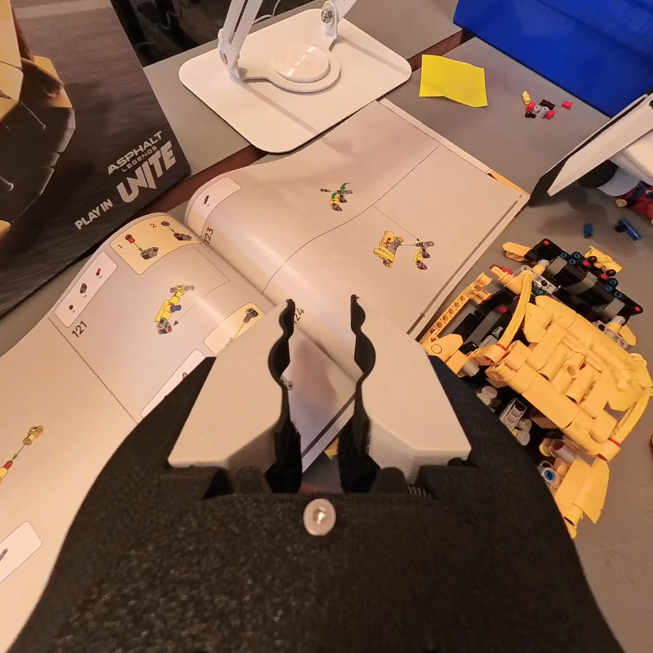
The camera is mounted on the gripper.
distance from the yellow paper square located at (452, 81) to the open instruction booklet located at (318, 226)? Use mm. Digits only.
280
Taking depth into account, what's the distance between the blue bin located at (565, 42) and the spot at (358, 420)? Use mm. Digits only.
488
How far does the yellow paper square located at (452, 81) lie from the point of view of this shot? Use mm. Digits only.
320
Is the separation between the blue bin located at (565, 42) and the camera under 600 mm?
yes
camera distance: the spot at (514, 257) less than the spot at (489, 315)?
no
